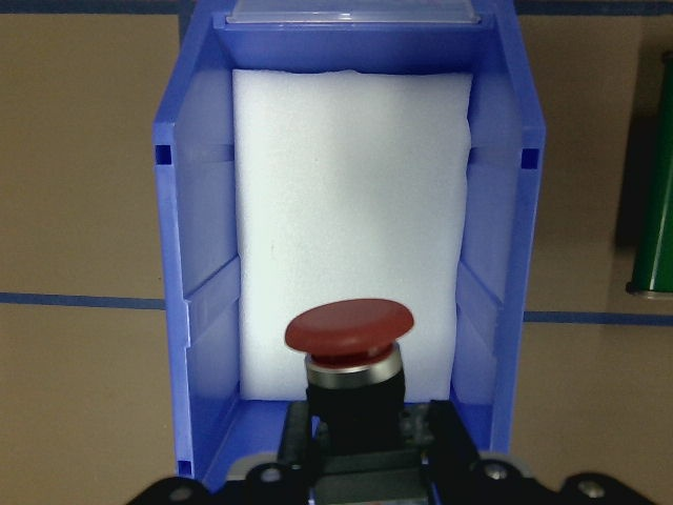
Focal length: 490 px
Input: What's the depth of point (474,345) in this frame, in cm?
Output: Around 33 cm
Input: Between point (141,282) and point (474,345), how far is it, in cm?
Output: Around 28 cm
Input: Is point (6,451) less than 32 cm out from the lens?
Output: No
Input: I want to know how far point (648,486) is from the camera. Answer in cm.
Output: Around 45 cm
Input: Could you estimate how far point (342,24) is from the camera, in cm?
Output: Around 31 cm
